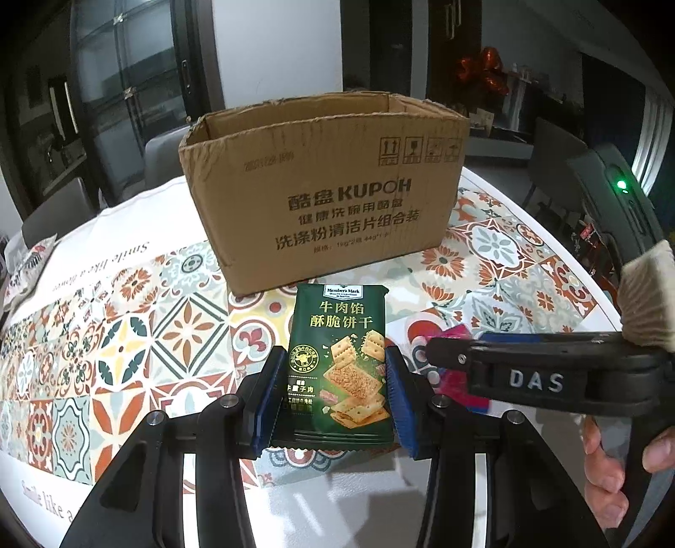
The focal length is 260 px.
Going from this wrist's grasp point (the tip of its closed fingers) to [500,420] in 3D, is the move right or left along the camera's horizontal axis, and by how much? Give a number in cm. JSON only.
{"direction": "right", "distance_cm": 5.5}

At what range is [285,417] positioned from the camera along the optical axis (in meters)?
0.098

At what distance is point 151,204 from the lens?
1.353ft

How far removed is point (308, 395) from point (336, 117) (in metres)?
0.161

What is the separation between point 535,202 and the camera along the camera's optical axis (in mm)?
1610

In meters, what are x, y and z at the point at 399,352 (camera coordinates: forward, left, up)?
(0.110, -0.029, -0.029)

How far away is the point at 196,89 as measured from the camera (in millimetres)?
865

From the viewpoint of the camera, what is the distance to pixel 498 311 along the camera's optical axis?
220mm

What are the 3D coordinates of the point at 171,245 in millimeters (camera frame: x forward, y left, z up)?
(310, 229, 57)

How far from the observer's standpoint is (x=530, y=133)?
7.144ft

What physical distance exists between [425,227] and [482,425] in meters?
0.216

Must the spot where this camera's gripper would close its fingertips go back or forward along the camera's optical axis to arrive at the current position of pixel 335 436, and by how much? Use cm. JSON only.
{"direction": "back", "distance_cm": 3.7}

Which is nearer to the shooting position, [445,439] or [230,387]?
[445,439]

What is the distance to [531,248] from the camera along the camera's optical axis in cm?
28.3

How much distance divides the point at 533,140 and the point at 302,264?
3595mm

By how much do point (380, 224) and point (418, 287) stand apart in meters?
0.073

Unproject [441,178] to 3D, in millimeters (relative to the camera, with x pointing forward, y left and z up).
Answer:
(205, -96, 98)

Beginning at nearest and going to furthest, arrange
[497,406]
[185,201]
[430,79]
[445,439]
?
[445,439], [497,406], [185,201], [430,79]

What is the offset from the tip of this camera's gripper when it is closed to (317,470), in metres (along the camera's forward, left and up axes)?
(0.012, 0.011, -0.089)

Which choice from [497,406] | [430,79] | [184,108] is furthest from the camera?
[430,79]

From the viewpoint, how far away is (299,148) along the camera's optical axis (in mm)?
152

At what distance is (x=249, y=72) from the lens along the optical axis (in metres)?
0.849

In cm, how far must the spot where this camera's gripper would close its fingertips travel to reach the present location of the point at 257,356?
9.8

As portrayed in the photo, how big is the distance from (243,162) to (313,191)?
56 mm

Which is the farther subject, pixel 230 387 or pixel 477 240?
pixel 477 240

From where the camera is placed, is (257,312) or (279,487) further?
(257,312)

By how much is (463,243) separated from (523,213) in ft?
0.588
